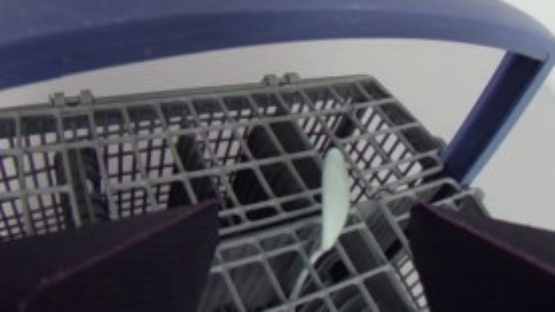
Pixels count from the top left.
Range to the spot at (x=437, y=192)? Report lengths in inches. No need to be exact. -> Approx. 8 in.
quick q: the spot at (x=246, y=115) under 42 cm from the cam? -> Yes.
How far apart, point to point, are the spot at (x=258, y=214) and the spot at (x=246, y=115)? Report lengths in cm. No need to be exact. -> Approx. 5 cm.
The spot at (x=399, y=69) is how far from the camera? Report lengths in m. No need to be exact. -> Approx. 0.49 m.
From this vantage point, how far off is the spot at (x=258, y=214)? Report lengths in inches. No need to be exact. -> Approx. 7 in.
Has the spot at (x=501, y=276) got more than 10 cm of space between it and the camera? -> No.
